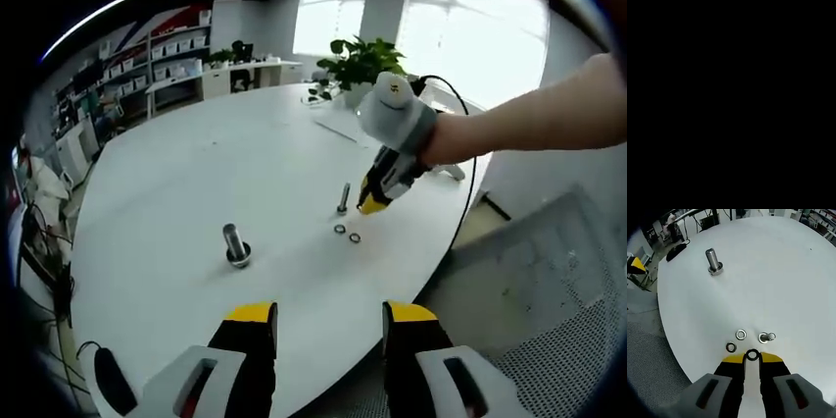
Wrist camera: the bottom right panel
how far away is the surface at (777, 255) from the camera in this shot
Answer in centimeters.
approximately 20.6 cm
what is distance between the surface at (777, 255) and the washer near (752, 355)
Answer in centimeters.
approximately 26.7 cm
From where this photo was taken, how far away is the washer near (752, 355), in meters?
approximately 0.128 m
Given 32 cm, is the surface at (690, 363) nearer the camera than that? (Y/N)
Y
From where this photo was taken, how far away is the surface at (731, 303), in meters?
approximately 0.182 m
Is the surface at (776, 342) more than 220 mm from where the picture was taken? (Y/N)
N
